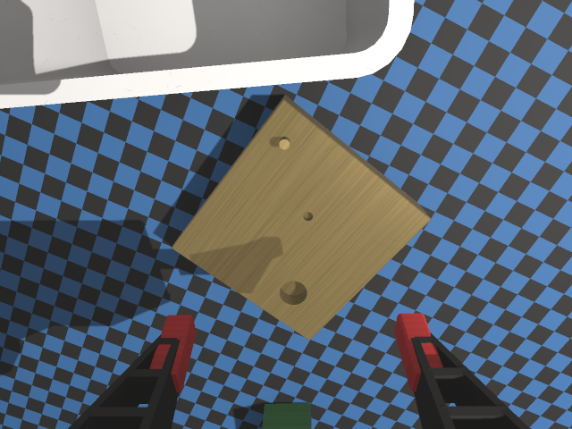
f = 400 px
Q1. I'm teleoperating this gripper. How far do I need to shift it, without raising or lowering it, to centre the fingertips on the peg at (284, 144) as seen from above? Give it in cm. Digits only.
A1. 5.0

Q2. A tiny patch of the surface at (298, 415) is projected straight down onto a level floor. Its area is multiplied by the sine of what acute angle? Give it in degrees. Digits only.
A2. 0

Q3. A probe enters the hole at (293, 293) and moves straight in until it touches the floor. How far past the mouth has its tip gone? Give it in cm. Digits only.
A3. 0.9

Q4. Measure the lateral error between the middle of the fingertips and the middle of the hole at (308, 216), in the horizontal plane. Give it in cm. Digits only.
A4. 1.3

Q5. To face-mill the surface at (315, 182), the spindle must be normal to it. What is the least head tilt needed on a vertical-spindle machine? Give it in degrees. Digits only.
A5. 0

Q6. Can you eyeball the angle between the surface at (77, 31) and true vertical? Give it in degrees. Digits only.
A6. 0

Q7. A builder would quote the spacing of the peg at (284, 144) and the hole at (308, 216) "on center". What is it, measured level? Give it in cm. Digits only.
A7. 4.0

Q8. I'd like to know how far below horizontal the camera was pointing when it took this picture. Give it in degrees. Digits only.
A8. 69

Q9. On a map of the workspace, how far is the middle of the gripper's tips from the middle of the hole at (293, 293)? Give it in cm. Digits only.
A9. 3.4

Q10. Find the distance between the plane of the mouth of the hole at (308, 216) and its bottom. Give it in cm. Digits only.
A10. 0.3

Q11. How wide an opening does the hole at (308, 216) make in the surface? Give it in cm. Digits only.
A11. 0.5

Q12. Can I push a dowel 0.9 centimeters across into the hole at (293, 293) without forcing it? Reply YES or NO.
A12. YES

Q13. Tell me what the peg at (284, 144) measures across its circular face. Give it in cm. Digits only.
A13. 0.5

